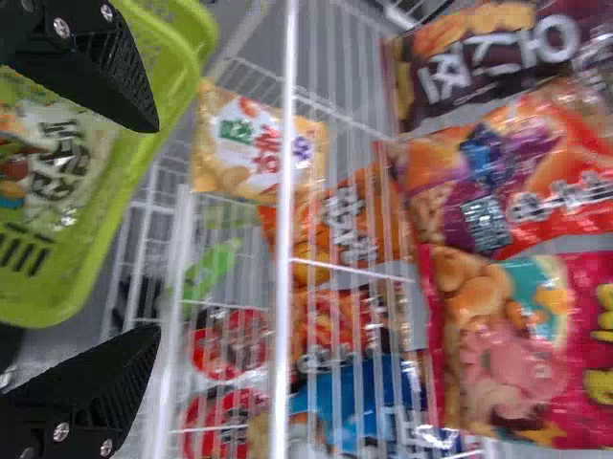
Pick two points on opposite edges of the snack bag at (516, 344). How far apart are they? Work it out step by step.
True size ≈ 14.8 cm
Edges: (516, 258), (516, 440)
Apparent size = 440 - 258 = 182 px
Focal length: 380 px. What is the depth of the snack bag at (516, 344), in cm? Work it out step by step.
Distance = focal length * true size / apparent size = 380 * 14.8 / 182 = 30.9 cm
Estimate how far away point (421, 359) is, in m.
0.401
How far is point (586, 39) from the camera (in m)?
0.364
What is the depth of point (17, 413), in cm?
8.3
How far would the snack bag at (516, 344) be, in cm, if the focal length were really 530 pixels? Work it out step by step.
Distance = focal length * true size / apparent size = 530 * 14.8 / 182 = 43.1 cm
